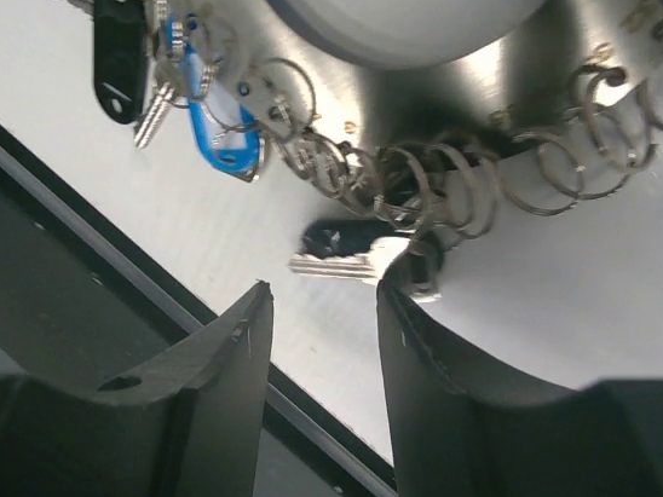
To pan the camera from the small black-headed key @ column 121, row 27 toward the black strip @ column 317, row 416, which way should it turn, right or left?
right
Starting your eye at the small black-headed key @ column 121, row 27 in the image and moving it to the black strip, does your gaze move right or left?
right
